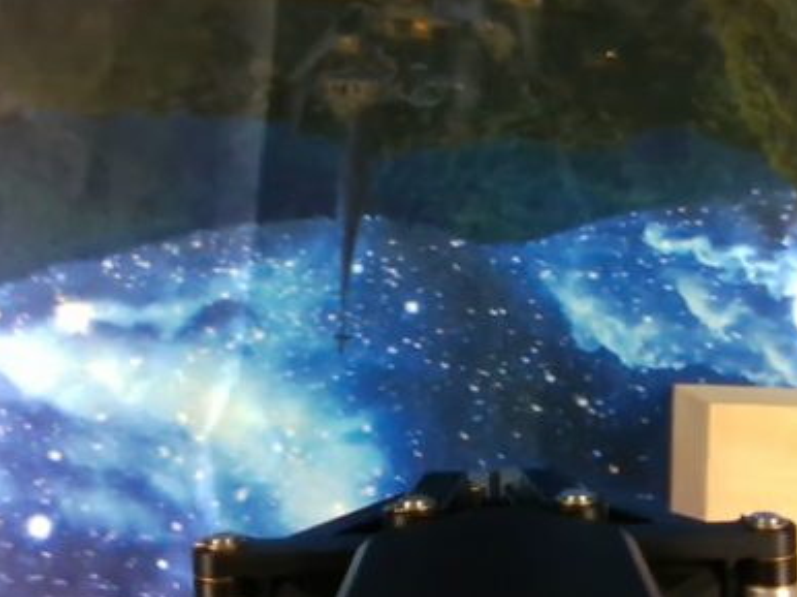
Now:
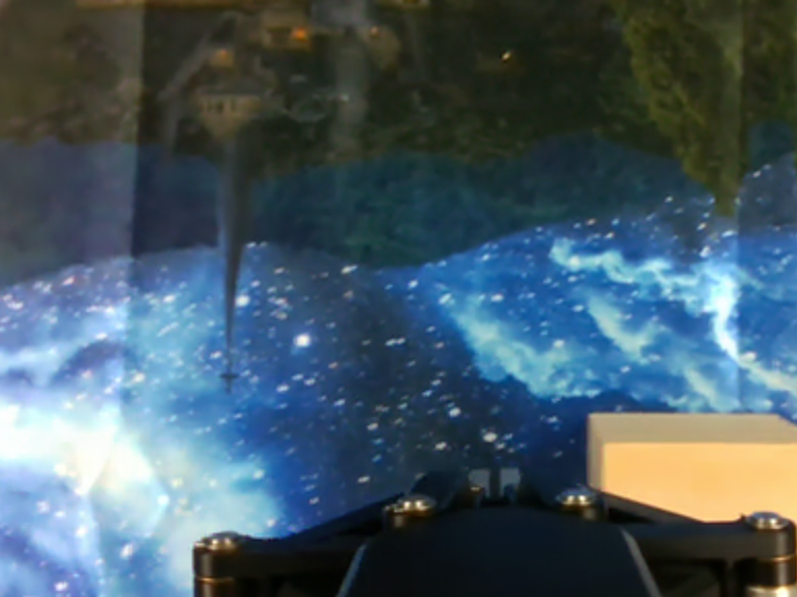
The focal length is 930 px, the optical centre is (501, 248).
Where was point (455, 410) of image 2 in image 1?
[550, 376]
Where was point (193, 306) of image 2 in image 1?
[311, 272]
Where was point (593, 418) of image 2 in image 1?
[678, 388]
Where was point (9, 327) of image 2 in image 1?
[137, 284]
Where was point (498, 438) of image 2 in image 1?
[590, 404]
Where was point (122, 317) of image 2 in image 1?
[245, 278]
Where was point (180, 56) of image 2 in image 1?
[309, 41]
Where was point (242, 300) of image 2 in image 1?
[357, 268]
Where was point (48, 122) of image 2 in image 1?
[181, 97]
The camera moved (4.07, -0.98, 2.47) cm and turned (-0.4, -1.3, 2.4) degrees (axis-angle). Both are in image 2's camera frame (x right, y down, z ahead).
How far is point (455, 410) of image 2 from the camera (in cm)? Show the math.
Same point in image 1: (550, 376)
Lens distortion: small
With the camera's turn undone = (550, 376) rotated by (0.4, 1.3, -2.4) degrees = (576, 367)
Disparity in x = 576 - 455 = 121 px
Pixels from centre = 576 - 501 = 75 px
Depth = (focal length * move right - pixels from centre * move ahead) / disparity = (930 * 4.07 - 75 * 2.47) / 121 = (3785.1 - 185.25) / 121 = 3599.85 / 121 = 29.8 cm
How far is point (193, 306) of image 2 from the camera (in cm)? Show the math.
Same point in image 1: (311, 272)
Lens distortion: small
With the camera's turn undone = (311, 272) rotated by (0.4, 1.3, -2.4) degrees = (334, 273)
Disparity in x = 334 - 193 = 141 px
Pixels from centre = 334 - 501 = -167 px
Depth = (focal length * move right - pixels from centre * move ahead) / disparity = (930 * 4.07 - (-167) * 2.47) / 141 = (3785.1 - (-412.49)) / 141 = 4197.59 / 141 = 29.8 cm
